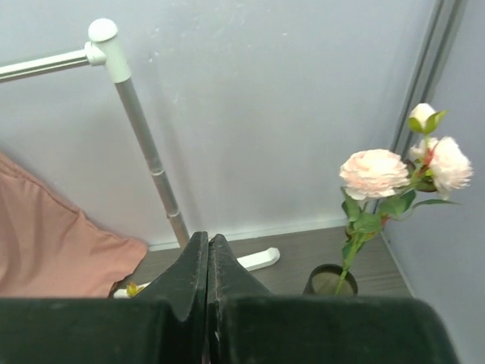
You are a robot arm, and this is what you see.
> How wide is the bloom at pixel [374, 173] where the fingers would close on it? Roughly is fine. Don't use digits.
Eight centimetres.
